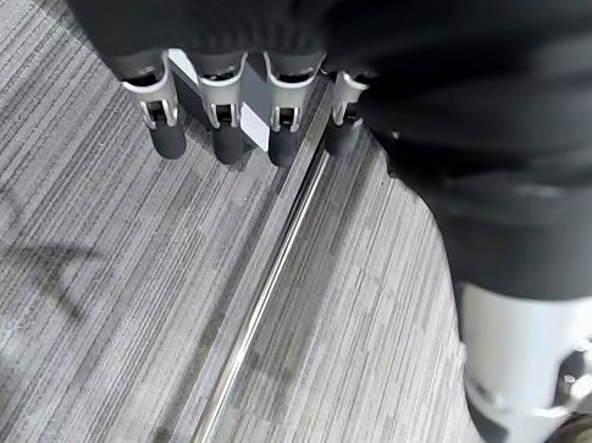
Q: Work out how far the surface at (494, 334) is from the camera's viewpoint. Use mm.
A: The distance between the lens and the surface at (494, 334) is 64 mm.
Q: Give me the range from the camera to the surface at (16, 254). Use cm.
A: The surface at (16, 254) is at a depth of 55 cm.
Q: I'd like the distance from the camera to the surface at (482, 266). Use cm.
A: The z-distance from the camera to the surface at (482, 266) is 6 cm.
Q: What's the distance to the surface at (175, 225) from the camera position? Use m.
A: The surface at (175, 225) sits 0.72 m from the camera.
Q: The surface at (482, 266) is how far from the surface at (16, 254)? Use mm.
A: The distance of the surface at (16, 254) from the surface at (482, 266) is about 657 mm.
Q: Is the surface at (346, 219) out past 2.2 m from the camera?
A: No.
